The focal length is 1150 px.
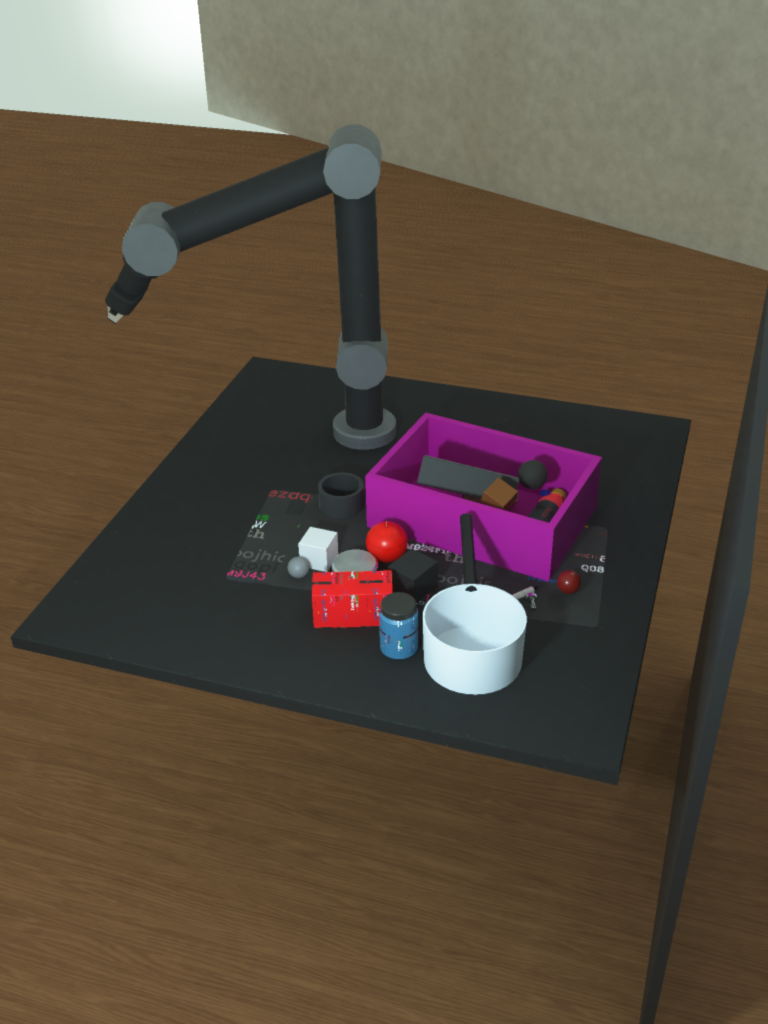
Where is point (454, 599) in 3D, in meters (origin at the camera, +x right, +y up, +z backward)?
(0.121, -0.150, -1.958)

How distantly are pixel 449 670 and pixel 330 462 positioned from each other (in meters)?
0.72

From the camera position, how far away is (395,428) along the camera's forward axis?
2499 millimetres

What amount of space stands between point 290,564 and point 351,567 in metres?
0.11

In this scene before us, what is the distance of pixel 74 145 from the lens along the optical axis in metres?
6.54

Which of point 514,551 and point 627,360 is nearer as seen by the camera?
point 514,551

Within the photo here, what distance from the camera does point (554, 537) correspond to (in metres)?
2.05

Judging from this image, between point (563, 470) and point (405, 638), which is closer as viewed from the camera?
point (405, 638)

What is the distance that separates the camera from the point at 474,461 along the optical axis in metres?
2.35

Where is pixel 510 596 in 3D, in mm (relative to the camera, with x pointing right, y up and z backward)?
(212, -142, -1922)

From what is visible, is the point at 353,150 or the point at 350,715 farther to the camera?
the point at 353,150

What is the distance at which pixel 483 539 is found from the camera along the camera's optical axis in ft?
6.96

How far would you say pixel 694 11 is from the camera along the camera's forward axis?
470.5cm

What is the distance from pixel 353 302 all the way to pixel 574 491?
0.59m

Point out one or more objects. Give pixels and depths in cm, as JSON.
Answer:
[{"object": "block", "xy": [319, 548], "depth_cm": 210.5}]

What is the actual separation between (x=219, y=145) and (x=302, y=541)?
4.93 m

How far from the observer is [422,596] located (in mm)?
2063

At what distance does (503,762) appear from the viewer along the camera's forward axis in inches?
108.37
